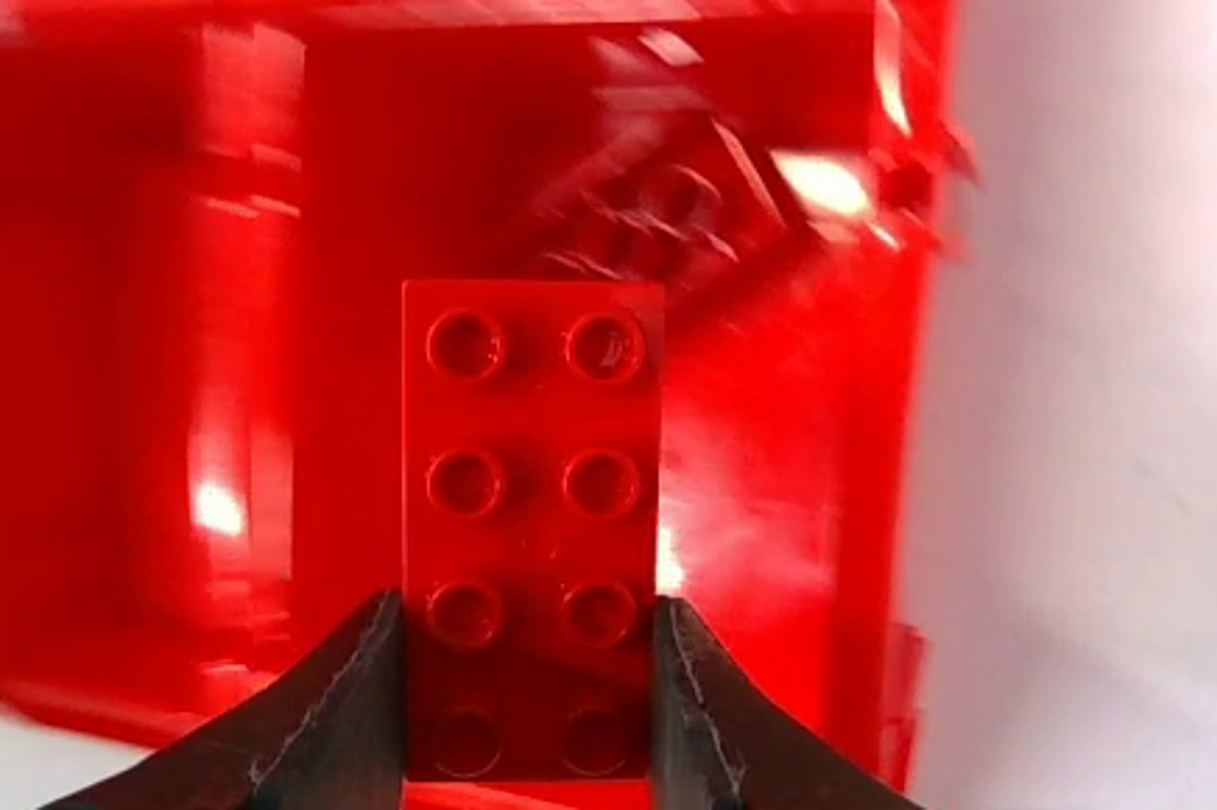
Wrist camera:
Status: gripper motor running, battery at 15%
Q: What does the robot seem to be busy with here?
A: Moving toy bricks into or out of a bin
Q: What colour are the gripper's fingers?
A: Black or dark grey
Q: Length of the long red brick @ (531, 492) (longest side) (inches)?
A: 2.4 in.
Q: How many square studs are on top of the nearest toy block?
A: The studs are round rather than square, and there are eight of them.
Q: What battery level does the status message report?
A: 15%
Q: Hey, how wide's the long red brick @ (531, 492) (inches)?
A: 1.2 in.
